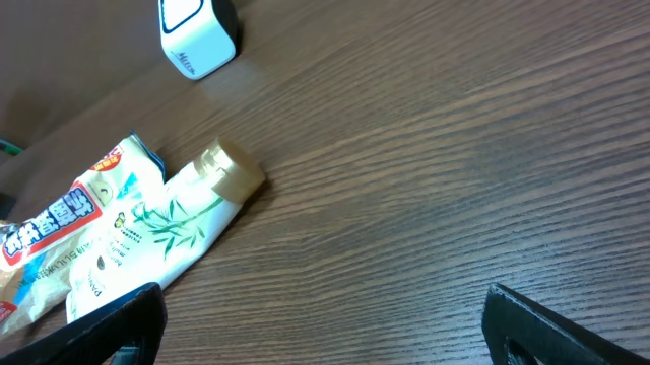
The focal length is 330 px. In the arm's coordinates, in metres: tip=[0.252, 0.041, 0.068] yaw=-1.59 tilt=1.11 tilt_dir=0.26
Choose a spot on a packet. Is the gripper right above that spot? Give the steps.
Packet: pixel (48, 241)
Spot straight below the gripper: (406, 344)
Gap right in the picture ≈ -0.307 m
Gap up in the picture ≈ 0.097 m
Picture right, in the arm's axes = (cos(yaw), sin(yaw)) = (cos(-1.59), sin(-1.59)) = (-0.019, -1.000)
Picture up, in the arm's axes = (-sin(yaw), cos(yaw)) = (1.000, -0.019)
Move = gap right × picture right + gap up × picture up = -0.307 × (-0.019, -1.000) + 0.097 × (1.000, -0.019) = (0.103, 0.305) m
Goal = tip + move = (0.252, 0.041) + (0.103, 0.305) = (0.355, 0.346) m
Distance to move = √(0.103² + 0.305²) = 0.322 m
Lined up (within 0.02 m)? 0.322 ≥ 0.02, so no
